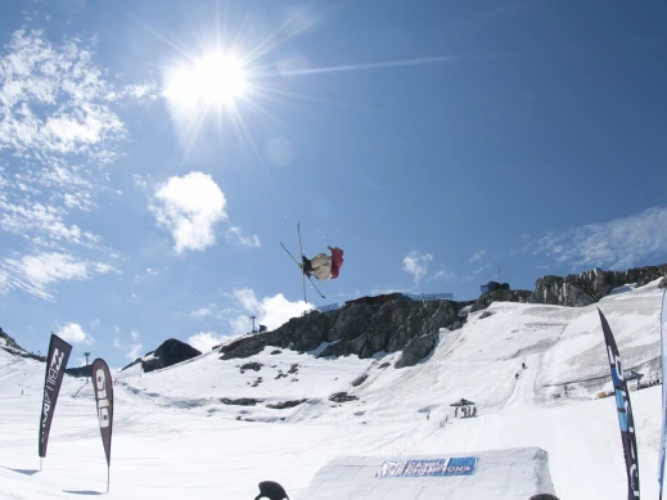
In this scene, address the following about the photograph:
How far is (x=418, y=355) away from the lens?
69808 millimetres

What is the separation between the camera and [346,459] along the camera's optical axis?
57.0ft

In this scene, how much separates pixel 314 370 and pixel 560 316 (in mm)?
36202

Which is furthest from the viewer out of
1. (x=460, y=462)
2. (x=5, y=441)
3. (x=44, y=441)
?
(x=5, y=441)

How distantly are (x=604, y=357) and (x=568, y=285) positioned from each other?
37.6 meters

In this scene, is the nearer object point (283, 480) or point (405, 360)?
point (283, 480)

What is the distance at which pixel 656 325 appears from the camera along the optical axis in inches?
1793

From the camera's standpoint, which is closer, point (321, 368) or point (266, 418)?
point (266, 418)

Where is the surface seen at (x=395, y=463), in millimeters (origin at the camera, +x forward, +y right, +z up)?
(16248, 1979, -6751)

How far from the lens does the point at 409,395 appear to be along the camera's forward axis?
2091 inches

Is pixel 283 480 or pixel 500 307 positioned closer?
pixel 283 480

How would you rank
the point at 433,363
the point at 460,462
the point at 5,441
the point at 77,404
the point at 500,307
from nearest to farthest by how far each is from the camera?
the point at 460,462, the point at 5,441, the point at 77,404, the point at 433,363, the point at 500,307

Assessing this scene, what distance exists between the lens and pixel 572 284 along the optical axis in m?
76.8

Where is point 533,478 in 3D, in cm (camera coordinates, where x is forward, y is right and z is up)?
(1359, 538, -613)

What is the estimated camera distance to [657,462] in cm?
1674

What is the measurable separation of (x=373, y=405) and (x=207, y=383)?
3171cm

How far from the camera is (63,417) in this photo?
4072 cm

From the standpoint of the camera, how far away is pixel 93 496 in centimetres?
1337

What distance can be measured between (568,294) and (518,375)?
3485cm

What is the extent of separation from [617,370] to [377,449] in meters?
21.1

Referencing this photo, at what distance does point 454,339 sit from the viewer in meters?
70.3

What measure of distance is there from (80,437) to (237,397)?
32771mm

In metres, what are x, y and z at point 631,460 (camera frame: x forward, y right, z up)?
(8.56, 5.08, -3.59)
